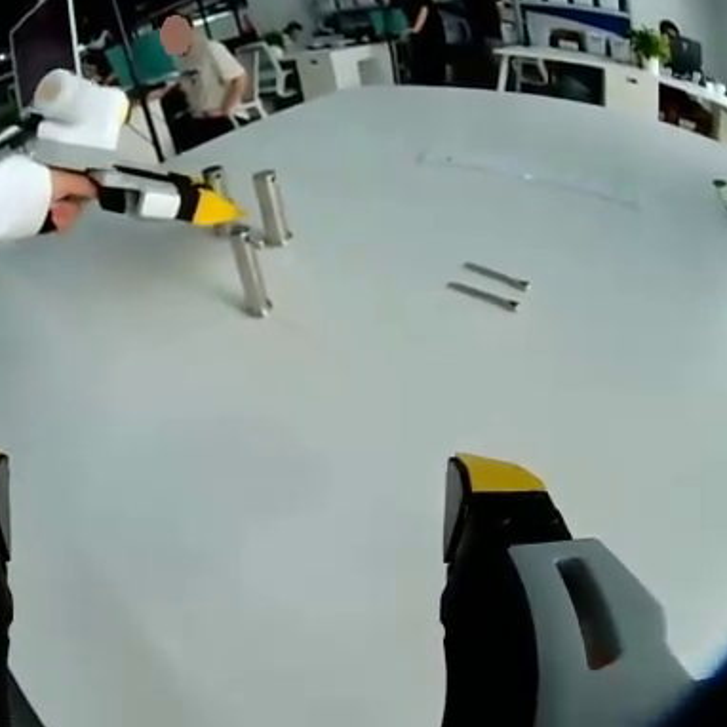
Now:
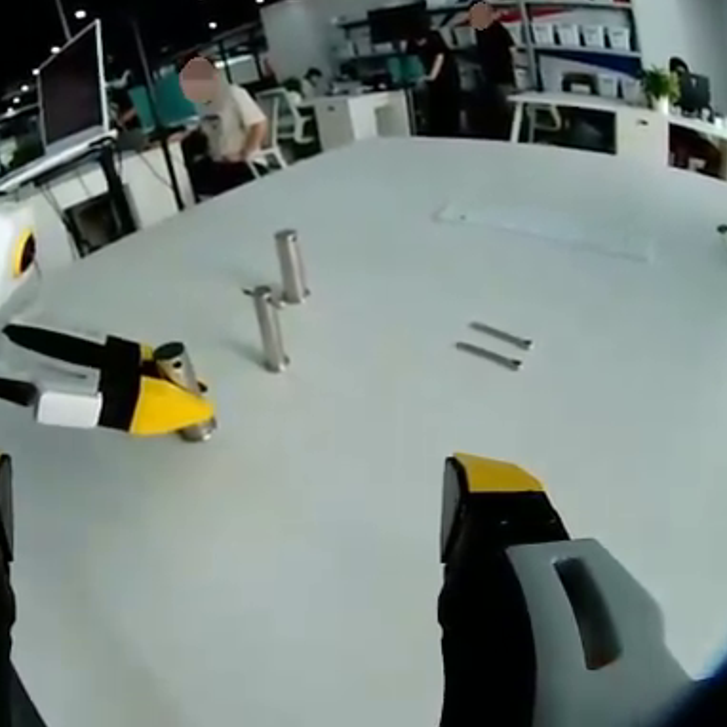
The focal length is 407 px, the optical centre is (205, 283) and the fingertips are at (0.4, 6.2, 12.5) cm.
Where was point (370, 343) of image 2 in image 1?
[356, 284]
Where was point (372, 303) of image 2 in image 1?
[357, 244]
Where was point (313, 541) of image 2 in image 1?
[306, 498]
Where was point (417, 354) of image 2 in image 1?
[408, 297]
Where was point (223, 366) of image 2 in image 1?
[203, 312]
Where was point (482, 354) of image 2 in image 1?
[476, 294]
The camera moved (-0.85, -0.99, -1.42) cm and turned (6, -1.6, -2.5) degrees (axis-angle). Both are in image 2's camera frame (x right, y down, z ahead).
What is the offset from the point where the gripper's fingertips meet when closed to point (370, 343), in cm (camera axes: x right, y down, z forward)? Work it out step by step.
Match in image 1: (356, 284)
Lens distortion: small
Without the rotation = (356, 284) rotated by (-6, 1.6, 2.5) degrees = (369, 334)
Shift in y = 334 - 343 = -9 px, too small to triangulate
Depth by eye ~ 27.8 cm
Right of the camera ~ 12.0 cm
Down from the camera ~ 4.4 cm
Offset = (right, down, depth) - fingertips = (12.0, 4.4, 27.8) - (0.4, 6.2, 12.5) = (11.6, -1.8, 15.3) cm
Between the fingers? no
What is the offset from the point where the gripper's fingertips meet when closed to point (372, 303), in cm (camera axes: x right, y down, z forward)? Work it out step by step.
Match in image 1: (357, 244)
Lens distortion: too large to triangulate
Depth by eye ~ 32.3 cm
Right of the camera ~ 14.0 cm
Down from the camera ~ 1.7 cm
Offset = (right, down, depth) - fingertips = (14.0, 1.7, 32.3) - (0.4, 6.2, 12.5) = (13.6, -4.5, 19.8) cm
Between the fingers? no
